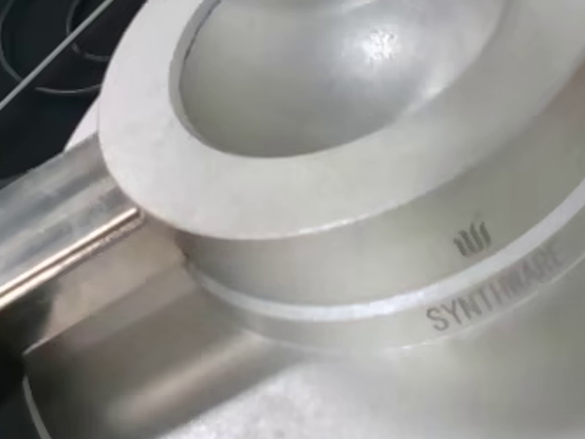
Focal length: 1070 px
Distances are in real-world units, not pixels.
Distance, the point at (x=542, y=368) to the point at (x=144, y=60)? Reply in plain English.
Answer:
The estimated distance from the point at (x=144, y=60) to the point at (x=542, y=368) is 0.075 meters.
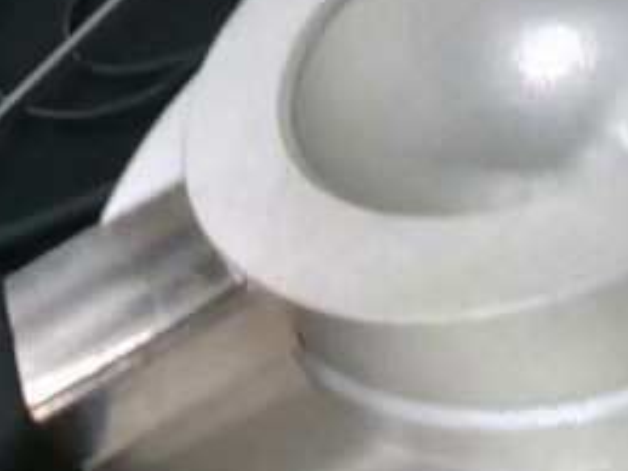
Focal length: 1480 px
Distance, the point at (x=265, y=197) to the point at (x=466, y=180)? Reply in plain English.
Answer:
The estimated distance from the point at (x=466, y=180) to the point at (x=265, y=197) is 0.022 meters.
